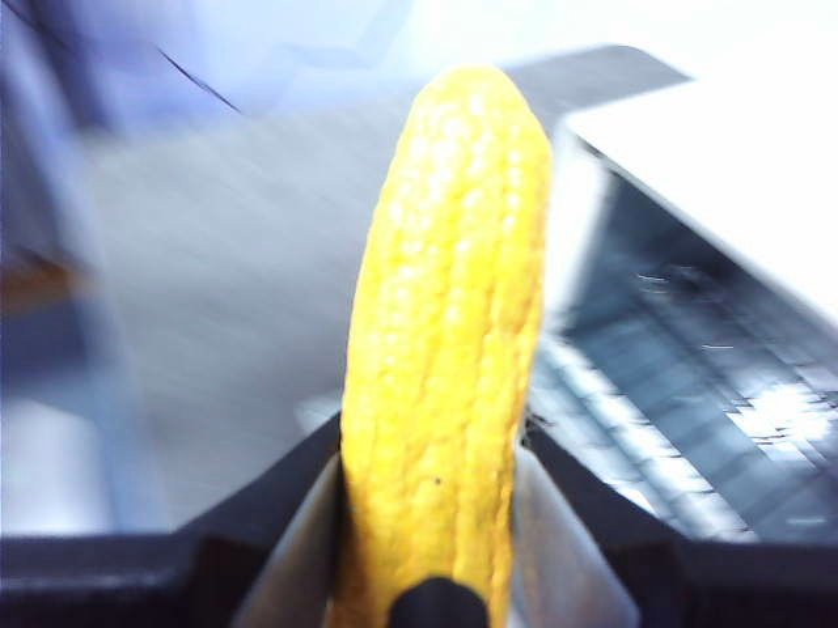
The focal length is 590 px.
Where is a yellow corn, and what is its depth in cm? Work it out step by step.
Position in the image: (447, 342)
Edge pixels: (348, 340), (530, 362)
Apparent size = √((530 - 348)² + (362 - 340)²) = 183 px
True size ≈ 3.3 cm
Distance from the camera = focal length × true size / apparent size = 590 × 3.3 / 183 = 10.6 cm
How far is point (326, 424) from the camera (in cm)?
12.0
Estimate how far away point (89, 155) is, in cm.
61.6
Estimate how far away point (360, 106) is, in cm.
72.3
